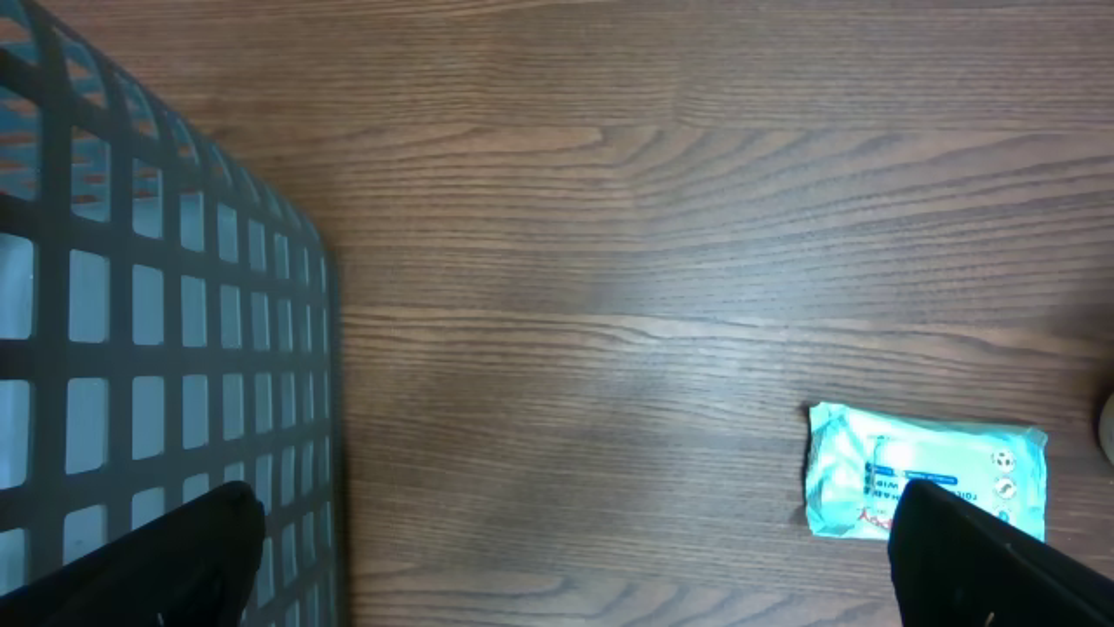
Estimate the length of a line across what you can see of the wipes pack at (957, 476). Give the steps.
True span ~ 12.6 cm
Edges: (806, 468), (1044, 481)
Span in pixels = sqrt((1044 - 806)**2 + (481 - 468)**2) = 238 px
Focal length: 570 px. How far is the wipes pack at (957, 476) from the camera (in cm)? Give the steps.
Distance = focal length * true span / span in pixels = 570 * 12.6 / 238 = 30.2 cm
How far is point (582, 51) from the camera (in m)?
0.375
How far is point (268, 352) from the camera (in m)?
0.261
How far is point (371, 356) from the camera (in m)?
0.371
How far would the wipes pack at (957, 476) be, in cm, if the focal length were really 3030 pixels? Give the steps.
Distance = focal length * true span / span in pixels = 3030 * 12.6 / 238 = 160.4 cm
